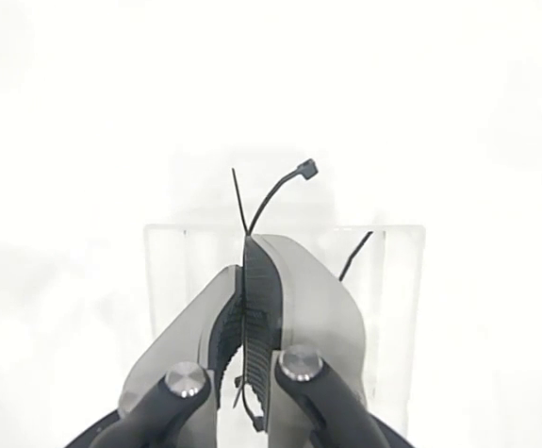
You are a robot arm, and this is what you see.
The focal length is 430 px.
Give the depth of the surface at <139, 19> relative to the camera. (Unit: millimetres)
Estimated at 170 mm.
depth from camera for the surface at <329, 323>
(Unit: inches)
That's 4.1 in.
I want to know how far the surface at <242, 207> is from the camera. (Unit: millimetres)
Somewhere near 179 mm.
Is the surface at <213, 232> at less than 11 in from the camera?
yes
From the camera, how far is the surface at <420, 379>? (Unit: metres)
About 0.185 m.
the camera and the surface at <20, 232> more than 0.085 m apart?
yes
